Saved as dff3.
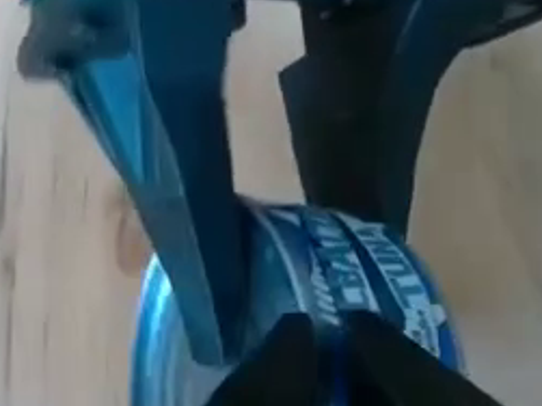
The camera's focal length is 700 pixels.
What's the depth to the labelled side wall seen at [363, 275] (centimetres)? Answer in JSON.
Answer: {"answer_cm": 11.3}
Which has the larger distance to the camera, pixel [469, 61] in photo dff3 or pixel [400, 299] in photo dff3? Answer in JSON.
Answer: {"answer": "pixel [469, 61] in photo dff3"}
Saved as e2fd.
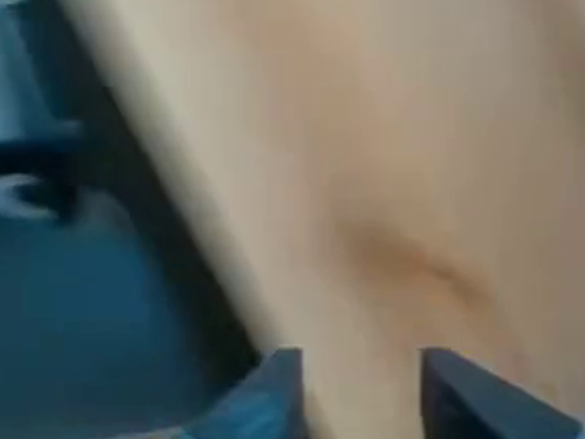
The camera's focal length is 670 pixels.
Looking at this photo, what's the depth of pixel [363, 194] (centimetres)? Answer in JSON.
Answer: {"answer_cm": 14.5}
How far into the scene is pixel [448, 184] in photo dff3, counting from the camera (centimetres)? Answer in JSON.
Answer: {"answer_cm": 20.4}
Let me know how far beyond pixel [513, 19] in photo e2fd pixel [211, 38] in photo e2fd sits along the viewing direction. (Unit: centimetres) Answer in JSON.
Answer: {"answer_cm": 2.2}
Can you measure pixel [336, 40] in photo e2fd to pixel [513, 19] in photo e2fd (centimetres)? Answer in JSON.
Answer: {"answer_cm": 3.6}
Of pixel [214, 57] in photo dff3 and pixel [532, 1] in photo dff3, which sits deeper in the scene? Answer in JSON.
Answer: {"answer": "pixel [532, 1] in photo dff3"}
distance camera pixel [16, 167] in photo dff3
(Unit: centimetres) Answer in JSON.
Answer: {"answer_cm": 26.0}
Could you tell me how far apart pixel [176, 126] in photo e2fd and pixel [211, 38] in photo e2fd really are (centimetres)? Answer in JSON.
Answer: {"answer_cm": 2.2}
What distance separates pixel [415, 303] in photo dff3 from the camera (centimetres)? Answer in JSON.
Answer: {"answer_cm": 11.3}
